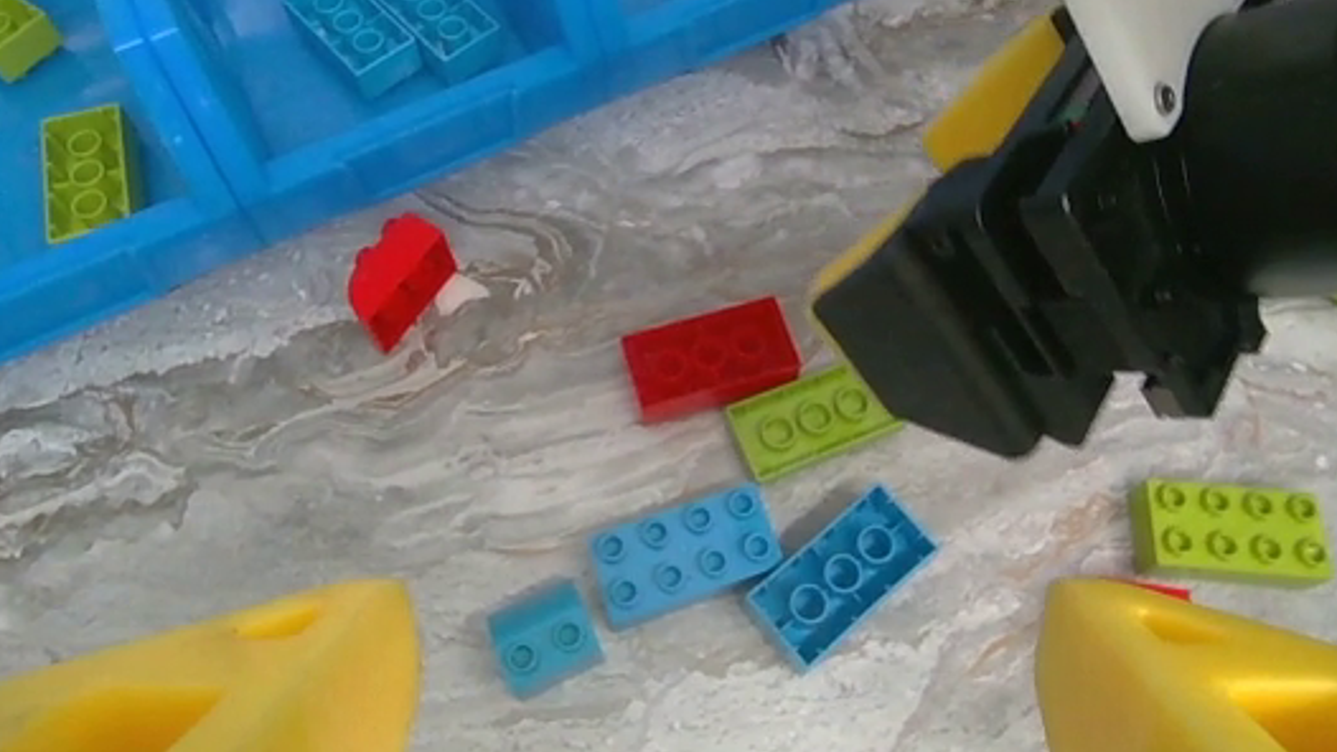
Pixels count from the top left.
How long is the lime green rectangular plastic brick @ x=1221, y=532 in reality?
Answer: 6.7 centimeters.
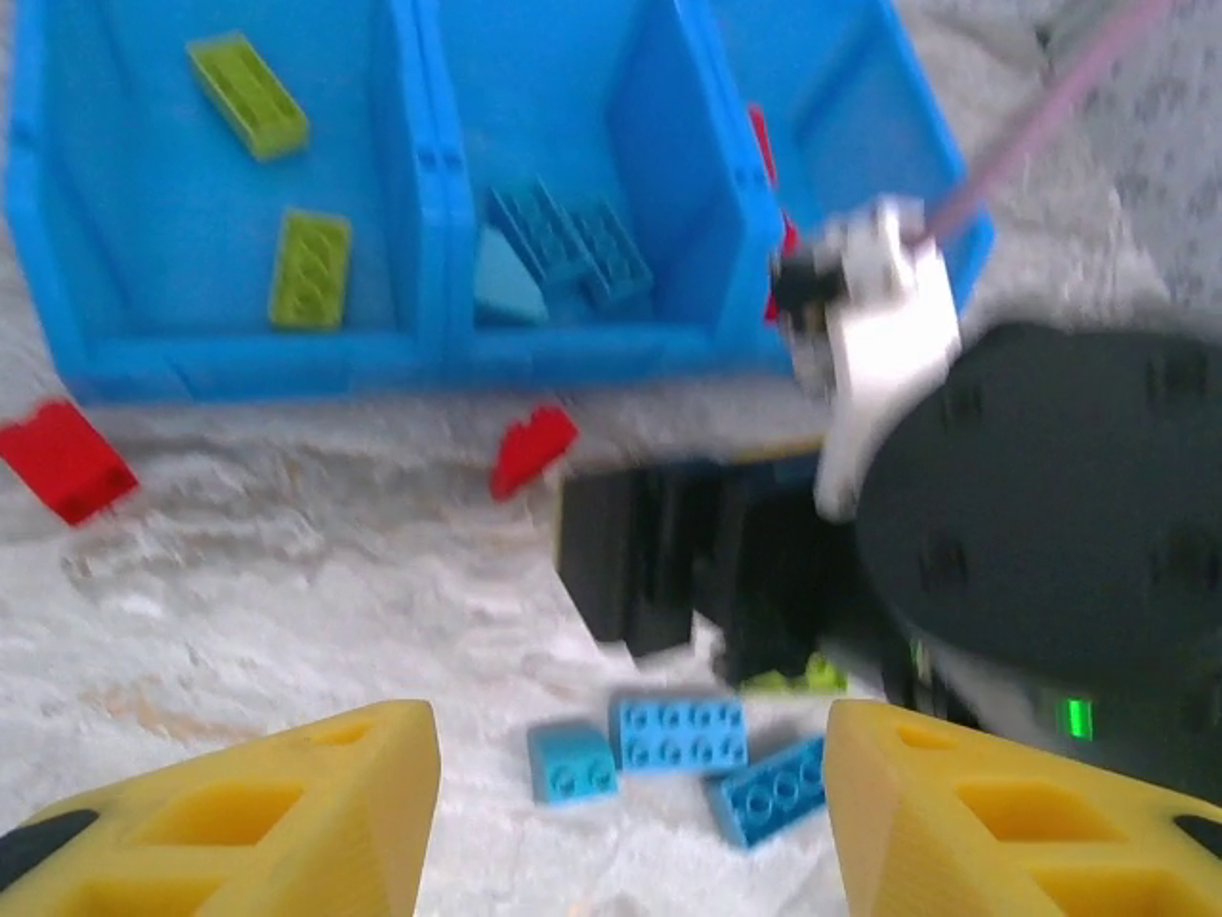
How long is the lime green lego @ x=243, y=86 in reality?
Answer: 7.3 centimeters.
